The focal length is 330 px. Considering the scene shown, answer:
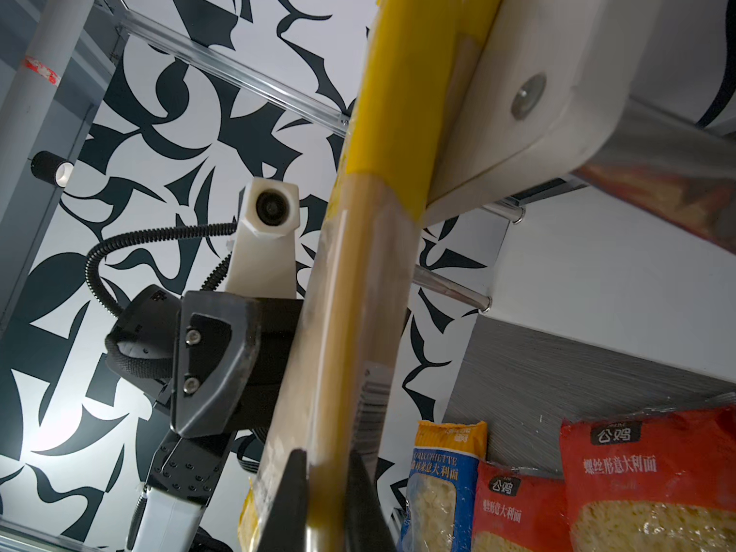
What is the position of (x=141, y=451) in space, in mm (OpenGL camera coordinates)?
(-491, -356, -647)

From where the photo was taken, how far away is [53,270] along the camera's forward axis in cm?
61.5

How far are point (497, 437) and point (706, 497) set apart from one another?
30.3 centimetres

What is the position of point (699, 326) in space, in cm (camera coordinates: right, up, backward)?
(27.9, -4.1, -31.1)

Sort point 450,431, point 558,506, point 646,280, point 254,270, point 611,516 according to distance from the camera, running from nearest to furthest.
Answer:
point 254,270 < point 611,516 < point 646,280 < point 558,506 < point 450,431

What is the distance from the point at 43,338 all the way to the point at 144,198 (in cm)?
34.5

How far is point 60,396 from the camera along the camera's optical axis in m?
0.613

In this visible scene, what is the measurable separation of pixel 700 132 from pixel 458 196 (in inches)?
2.67

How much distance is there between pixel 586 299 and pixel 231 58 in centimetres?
77.2

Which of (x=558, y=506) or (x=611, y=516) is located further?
(x=558, y=506)

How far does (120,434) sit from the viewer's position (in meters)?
0.638

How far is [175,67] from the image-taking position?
68.6 centimetres

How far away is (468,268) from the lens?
2.714ft

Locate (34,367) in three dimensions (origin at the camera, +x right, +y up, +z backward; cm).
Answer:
(-70.0, -18.0, -60.3)

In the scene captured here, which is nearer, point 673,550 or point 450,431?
point 673,550

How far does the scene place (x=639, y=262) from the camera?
38.3 cm

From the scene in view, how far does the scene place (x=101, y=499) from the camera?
628 mm

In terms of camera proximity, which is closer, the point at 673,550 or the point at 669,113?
the point at 669,113

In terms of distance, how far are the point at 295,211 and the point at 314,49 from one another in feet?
1.654

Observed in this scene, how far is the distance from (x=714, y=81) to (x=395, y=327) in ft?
1.772

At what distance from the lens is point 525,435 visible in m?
0.514

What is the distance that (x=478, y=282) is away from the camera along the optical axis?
0.831 metres

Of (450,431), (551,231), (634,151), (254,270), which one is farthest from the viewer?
(450,431)
